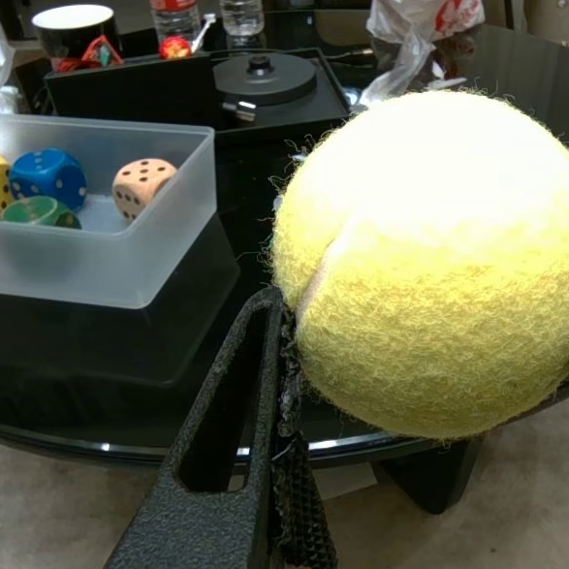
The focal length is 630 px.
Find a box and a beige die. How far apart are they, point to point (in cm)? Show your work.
Box: at (100, 265), depth ~ 46.0 cm
Beige die: at (143, 175), depth ~ 54.4 cm
Offset in the image plane ~ 8.3 cm
Depth offset = 54.4 - 46.0 = 8.4 cm
Straight-line distance = sqrt(offset in the image plane**2 + depth offset**2) = sqrt(8.3**2 + 8.4**2) = 11.8 cm
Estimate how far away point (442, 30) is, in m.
0.94
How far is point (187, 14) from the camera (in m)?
0.89
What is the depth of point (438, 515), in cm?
79.8
